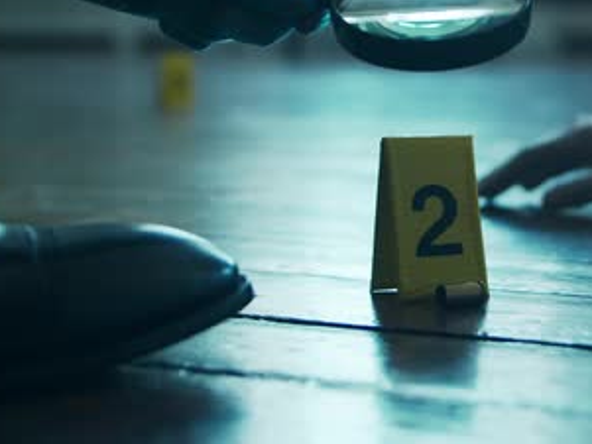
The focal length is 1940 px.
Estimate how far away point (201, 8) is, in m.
0.872
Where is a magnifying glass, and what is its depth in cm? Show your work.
Pixel: (431, 12)
Opposite edges: (331, 16), (532, 6)
Size in pixels = √((532 - 331)² + (16 - 6)²) = 201 px
Actual size ≈ 8.6 cm
Distance = focal length × actual size / size in pixels = 1940 × 8.6 / 201 = 83.0 cm
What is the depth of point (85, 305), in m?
0.703
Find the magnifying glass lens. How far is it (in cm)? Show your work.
Pixel: (431, 4)
Opposite edges: (341, 10), (524, 0)
Size in pixels = √((524 - 341)² + (10 - 0)²) = 183 px
Actual size ≈ 7.9 cm
Distance = focal length × actual size / size in pixels = 1940 × 7.9 / 183 = 83.7 cm
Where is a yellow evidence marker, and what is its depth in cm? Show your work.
Pixel: (429, 221)
Opposite edges: (421, 138), (441, 301)
Size in pixels = √((441 - 421)² + (301 - 138)²) = 164 px
Actual size ≈ 7.0 cm
Distance = focal length × actual size / size in pixels = 1940 × 7.0 / 164 = 82.8 cm
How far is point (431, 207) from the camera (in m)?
0.832
